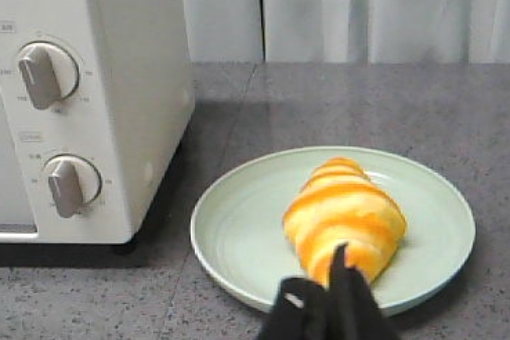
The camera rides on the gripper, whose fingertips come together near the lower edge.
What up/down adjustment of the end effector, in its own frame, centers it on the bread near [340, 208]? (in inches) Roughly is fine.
Down 5 in.
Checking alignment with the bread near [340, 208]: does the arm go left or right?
Right.
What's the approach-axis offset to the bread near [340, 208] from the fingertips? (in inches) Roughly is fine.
Approx. 12 in.
